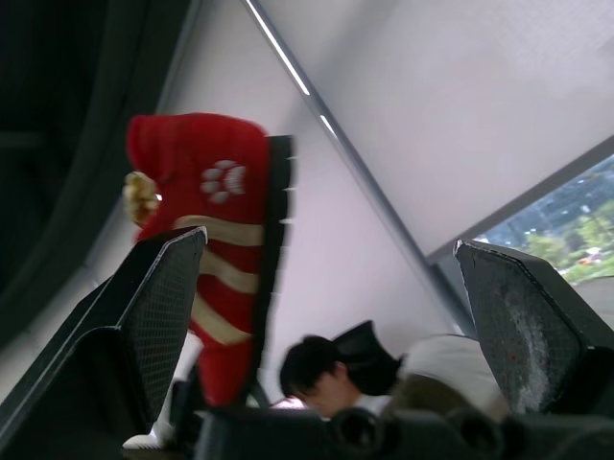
distance between the spot at column 484, row 249 and the spot at column 531, row 87 (inches) = 35.6
distance between the spot at column 493, row 334 and the spot at column 162, row 285 (inches) = 2.9
distance between the spot at column 129, row 306 and the spot at column 500, row 38 (inches) = 39.6
